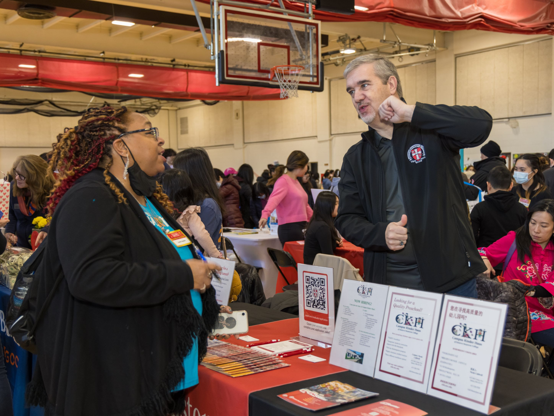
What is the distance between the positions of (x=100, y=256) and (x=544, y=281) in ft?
8.21

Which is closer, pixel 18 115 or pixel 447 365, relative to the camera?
pixel 447 365

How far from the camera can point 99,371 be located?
1393 mm

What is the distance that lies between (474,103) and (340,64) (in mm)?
3906

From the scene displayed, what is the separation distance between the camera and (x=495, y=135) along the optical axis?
38.9 feet

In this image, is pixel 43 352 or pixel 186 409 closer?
pixel 43 352

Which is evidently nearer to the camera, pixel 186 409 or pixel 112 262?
pixel 112 262

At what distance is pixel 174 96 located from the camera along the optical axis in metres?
11.1

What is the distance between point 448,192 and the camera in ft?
5.38

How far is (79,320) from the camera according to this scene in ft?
4.52

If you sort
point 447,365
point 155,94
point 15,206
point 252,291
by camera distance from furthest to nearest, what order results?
1. point 155,94
2. point 15,206
3. point 252,291
4. point 447,365

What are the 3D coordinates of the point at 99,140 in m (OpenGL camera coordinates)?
(-0.47, 0.18, -1.48)

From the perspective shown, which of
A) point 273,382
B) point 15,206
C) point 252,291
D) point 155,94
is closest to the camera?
point 273,382

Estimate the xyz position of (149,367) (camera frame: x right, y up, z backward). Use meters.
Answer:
(-0.32, -0.41, -1.42)

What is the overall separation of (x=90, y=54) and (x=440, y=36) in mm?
9163

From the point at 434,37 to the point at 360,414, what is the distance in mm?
11743

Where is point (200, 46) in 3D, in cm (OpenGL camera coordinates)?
(-187, 393, -1350)

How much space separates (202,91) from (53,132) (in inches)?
452

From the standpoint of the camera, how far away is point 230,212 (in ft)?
23.0

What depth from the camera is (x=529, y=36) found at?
35.2 ft

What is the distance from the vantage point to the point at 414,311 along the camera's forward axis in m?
1.35

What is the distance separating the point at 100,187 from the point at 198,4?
8.24 m

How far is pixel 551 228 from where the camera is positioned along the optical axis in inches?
117
